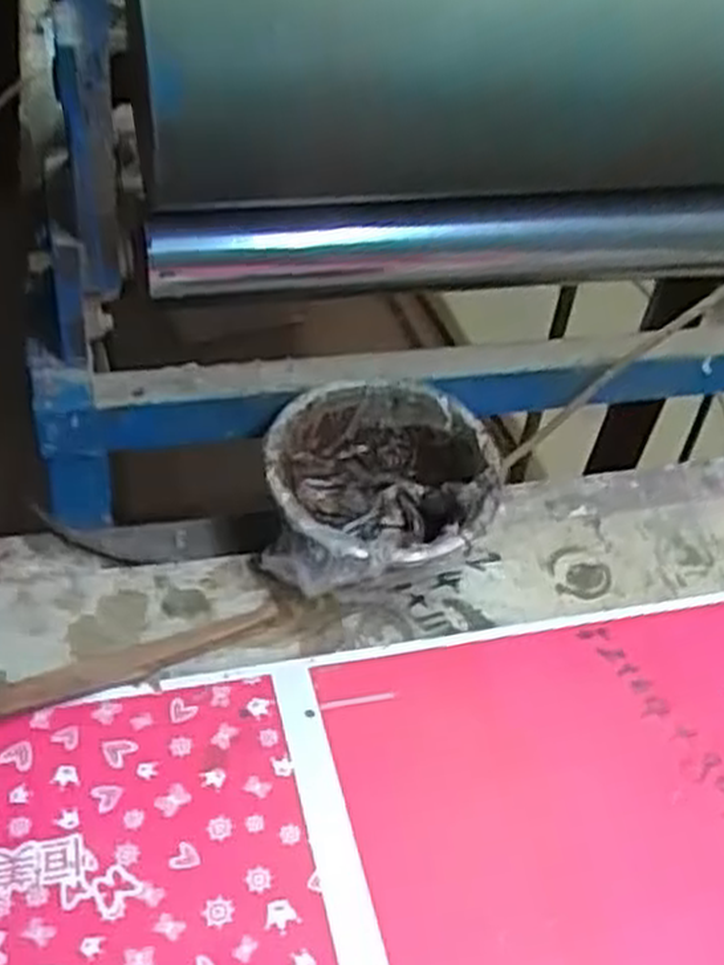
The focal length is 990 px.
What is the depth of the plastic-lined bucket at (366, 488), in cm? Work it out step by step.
Edge pixels: (265, 482), (503, 482)
Physical size ≈ 20.3 cm
Size in pixels = 503 − 265 = 238 px
Distance from the camera = focal length × physical size ÷ size in pixels = 990 × 20.3 ÷ 238 = 84.4 cm
